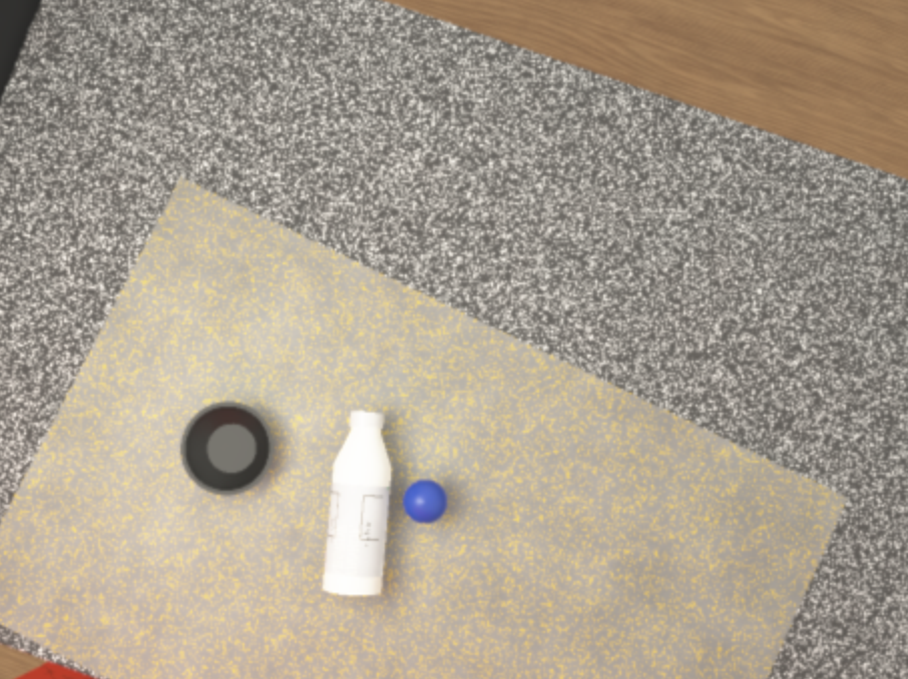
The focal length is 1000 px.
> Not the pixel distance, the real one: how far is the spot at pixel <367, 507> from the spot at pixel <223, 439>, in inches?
6
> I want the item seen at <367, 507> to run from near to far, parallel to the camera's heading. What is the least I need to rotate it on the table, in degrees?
4
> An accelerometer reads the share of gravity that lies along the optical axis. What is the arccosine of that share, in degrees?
6
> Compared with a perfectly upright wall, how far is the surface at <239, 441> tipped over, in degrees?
89
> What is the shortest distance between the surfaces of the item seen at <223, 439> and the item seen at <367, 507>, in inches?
2
